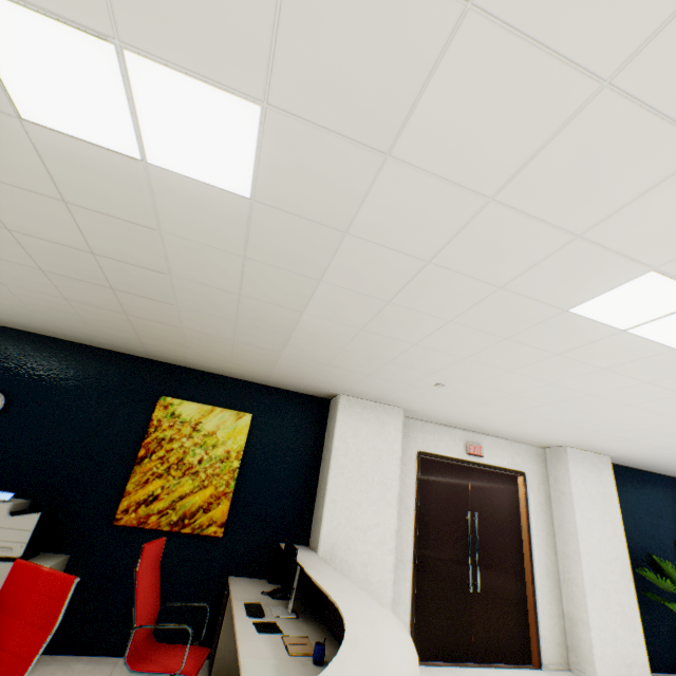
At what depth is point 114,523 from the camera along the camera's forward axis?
12.1ft

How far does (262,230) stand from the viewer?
188cm

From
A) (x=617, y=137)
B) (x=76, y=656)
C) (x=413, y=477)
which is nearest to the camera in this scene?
(x=617, y=137)

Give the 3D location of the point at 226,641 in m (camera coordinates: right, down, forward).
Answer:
(-1.10, 3.00, 3.34)

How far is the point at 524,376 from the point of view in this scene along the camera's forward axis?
3219mm

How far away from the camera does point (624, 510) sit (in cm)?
604

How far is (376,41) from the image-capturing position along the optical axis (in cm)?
103

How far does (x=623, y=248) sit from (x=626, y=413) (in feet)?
10.1

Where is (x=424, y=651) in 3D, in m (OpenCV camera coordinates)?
(1.10, 4.00, 4.31)

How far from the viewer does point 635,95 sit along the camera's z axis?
107cm

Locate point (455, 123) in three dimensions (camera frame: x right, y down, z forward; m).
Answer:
(0.42, -0.77, 1.22)

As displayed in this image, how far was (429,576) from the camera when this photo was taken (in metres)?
4.66

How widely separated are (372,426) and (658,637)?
19.1 ft

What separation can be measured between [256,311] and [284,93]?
1.76 m

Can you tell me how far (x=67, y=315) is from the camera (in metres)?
3.45

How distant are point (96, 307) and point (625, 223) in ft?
12.9

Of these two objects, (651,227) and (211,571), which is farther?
(211,571)

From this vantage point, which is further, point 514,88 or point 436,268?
point 436,268

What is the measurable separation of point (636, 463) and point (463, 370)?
17.5ft

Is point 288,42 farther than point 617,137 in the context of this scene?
No

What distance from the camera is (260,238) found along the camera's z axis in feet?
6.36

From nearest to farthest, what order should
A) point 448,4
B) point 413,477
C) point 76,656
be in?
point 448,4 → point 76,656 → point 413,477

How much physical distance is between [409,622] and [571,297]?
14.8 feet
